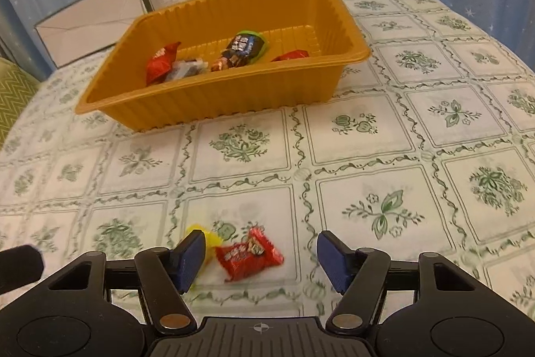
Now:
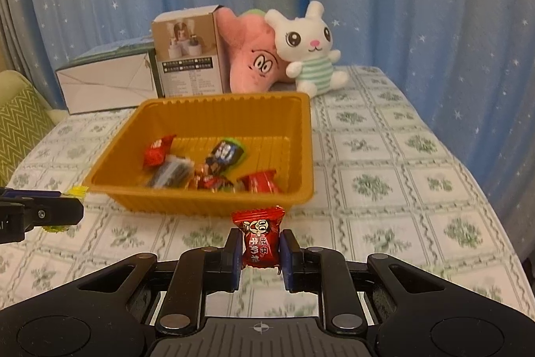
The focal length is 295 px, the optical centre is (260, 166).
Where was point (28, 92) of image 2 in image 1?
[14, 72]
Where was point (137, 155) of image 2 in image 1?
[138, 72]
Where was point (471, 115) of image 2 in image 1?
[484, 13]
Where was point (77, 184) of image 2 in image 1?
[73, 125]
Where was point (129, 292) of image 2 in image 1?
on the gripper
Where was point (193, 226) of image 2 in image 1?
[222, 128]
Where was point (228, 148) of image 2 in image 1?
[245, 40]
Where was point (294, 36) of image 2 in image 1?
out of view
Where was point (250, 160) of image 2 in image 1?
[272, 50]
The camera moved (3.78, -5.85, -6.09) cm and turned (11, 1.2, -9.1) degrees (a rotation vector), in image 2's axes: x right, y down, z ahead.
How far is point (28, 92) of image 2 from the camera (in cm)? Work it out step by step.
Same point in image 1: (14, 72)
Lens distortion: too large to triangulate
Estimated depth ≈ 98.6 cm
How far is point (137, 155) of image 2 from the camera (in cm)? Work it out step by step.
Same point in image 1: (138, 72)
Lens distortion: too large to triangulate
Estimated depth ≈ 40.4 cm
